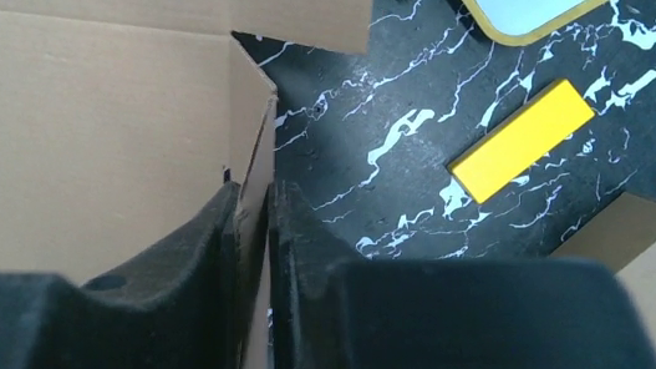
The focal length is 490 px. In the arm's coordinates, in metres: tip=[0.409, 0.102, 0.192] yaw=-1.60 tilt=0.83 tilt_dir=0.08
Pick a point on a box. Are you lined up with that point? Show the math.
Box: at (632, 236)
Spot straight below the gripper: (256, 189)
Gap right in the image ~ 0.191 m
Gap up in the image ~ -0.044 m
Image right, in the arm's axes = (cos(yaw), sin(yaw)) = (cos(-1.60), sin(-1.60)) = (-0.029, -1.000)
Image up, in the arm's axes = (-sin(yaw), cos(yaw)) = (1.000, -0.029)
Move = gap right * image right + gap up * image up = 0.191 * (-0.029, -1.000) + (-0.044) * (1.000, -0.029) = (-0.050, -0.190) m
Goal = tip + move = (0.409, 0.102) + (-0.050, -0.190) = (0.359, -0.088) m
Length of the move = sqrt((-0.050)**2 + (-0.190)**2) = 0.196 m
Lined up (within 0.02 m)? 0.196 >= 0.02, so no
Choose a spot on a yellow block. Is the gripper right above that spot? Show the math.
Yellow block: at (558, 111)
Spot straight below the gripper: (256, 189)
Gap right in the image ~ 0.161 m
Gap up in the image ~ 0.024 m
Image right, in the arm's axes = (cos(yaw), sin(yaw)) = (cos(-1.60), sin(-1.60)) = (-0.029, -1.000)
Image up, in the arm's axes = (-sin(yaw), cos(yaw)) = (1.000, -0.029)
Move = gap right * image right + gap up * image up = 0.161 * (-0.029, -1.000) + 0.024 * (1.000, -0.029) = (0.019, -0.162) m
Goal = tip + move = (0.409, 0.102) + (0.019, -0.162) = (0.428, -0.060) m
Length of the move = sqrt(0.019**2 + (-0.162)**2) = 0.163 m
Lined up (within 0.02 m)? 0.163 >= 0.02, so no
